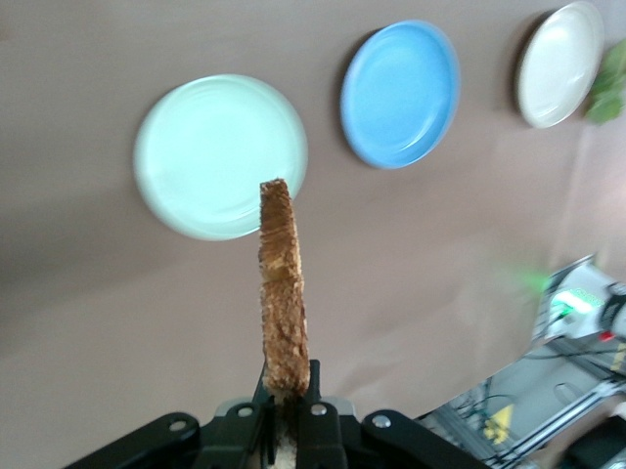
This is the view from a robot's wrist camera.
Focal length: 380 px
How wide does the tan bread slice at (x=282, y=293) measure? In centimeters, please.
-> 1.4 cm
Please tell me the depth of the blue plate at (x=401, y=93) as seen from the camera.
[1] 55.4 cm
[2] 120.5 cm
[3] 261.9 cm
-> [1]
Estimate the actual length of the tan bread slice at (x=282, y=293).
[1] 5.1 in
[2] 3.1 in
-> [2]
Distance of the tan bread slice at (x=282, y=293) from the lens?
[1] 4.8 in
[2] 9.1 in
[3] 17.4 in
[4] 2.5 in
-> [1]
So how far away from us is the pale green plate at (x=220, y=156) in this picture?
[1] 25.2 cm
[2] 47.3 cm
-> [2]
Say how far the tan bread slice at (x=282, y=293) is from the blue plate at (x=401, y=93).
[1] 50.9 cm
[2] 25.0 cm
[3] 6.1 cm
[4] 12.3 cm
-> [1]
